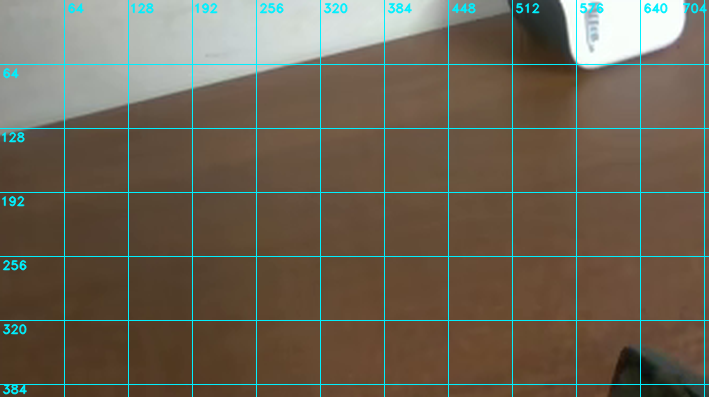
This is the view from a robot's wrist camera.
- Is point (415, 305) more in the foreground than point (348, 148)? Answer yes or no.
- yes
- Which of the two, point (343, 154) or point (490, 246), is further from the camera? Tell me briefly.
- Of point (343, 154) and point (490, 246), the one farther from the camera is point (343, 154).
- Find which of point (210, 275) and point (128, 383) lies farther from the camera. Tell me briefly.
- Looking at point (210, 275) and point (128, 383), the one further back is point (210, 275).
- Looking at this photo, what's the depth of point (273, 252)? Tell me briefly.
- Point (273, 252) lies at roughly 408 millimeters from the camera.
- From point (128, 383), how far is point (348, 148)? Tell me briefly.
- The Euclidean distance from point (128, 383) to point (348, 148) measures 224 millimeters.
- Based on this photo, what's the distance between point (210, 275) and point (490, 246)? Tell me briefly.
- The actual distance between point (210, 275) and point (490, 246) is close to 158 millimeters.
